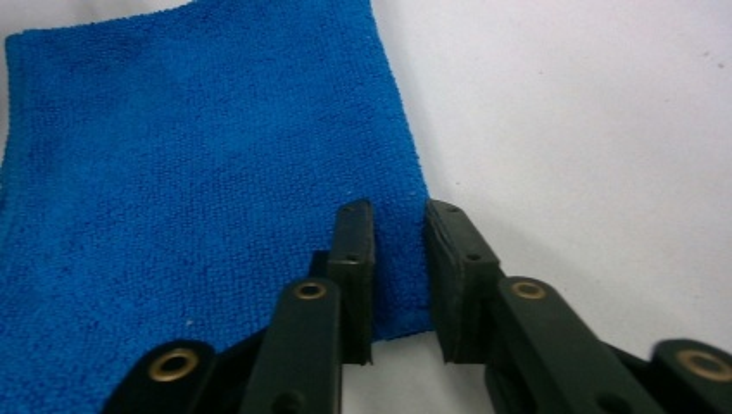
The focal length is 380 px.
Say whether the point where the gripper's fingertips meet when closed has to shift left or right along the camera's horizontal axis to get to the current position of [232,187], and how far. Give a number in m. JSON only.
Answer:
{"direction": "left", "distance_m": 0.048}

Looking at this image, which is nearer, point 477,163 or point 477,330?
point 477,330

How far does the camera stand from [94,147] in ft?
0.43

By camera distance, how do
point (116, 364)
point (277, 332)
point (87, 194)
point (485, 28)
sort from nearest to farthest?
point (277, 332) → point (116, 364) → point (87, 194) → point (485, 28)

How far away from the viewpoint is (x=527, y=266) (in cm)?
10.9

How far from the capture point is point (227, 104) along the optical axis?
13.1 cm

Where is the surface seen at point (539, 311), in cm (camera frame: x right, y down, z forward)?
(2.8, 1.7, 6.1)

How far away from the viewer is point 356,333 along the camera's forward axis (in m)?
0.07

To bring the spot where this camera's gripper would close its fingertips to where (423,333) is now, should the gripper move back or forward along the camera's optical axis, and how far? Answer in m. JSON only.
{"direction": "back", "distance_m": 0.018}

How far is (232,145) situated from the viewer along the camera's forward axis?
0.12 meters

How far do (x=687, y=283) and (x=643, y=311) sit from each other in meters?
0.01

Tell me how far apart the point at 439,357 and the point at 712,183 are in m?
0.09

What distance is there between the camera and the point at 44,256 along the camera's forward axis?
4.19 inches

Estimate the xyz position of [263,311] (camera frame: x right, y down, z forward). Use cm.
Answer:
(-2.5, 2.6, 9.3)

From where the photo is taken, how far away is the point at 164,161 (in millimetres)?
121

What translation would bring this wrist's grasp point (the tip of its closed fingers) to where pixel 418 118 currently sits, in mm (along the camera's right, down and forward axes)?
(11, -39, 27)

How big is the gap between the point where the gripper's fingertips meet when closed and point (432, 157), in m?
0.03

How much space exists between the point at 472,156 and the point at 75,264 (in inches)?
4.89

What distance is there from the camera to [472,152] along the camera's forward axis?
12.8cm

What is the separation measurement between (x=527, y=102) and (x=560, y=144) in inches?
0.79

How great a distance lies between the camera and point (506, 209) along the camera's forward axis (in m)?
0.12

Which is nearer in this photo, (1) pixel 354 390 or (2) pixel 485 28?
(1) pixel 354 390

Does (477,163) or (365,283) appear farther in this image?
(477,163)

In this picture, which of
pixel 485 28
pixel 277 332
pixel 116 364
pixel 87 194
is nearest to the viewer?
pixel 277 332

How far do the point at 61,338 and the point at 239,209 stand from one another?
0.05m

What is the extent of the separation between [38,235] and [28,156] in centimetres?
4.0

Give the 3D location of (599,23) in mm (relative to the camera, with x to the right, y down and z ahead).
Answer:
(89, -70, 141)
